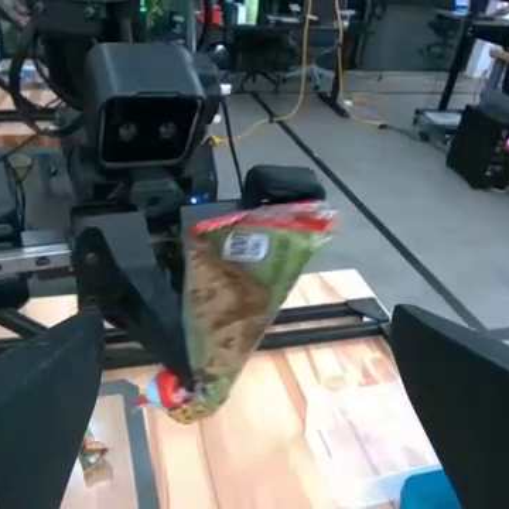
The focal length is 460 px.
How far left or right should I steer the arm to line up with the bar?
6 mm to the left
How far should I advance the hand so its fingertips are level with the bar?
21 mm
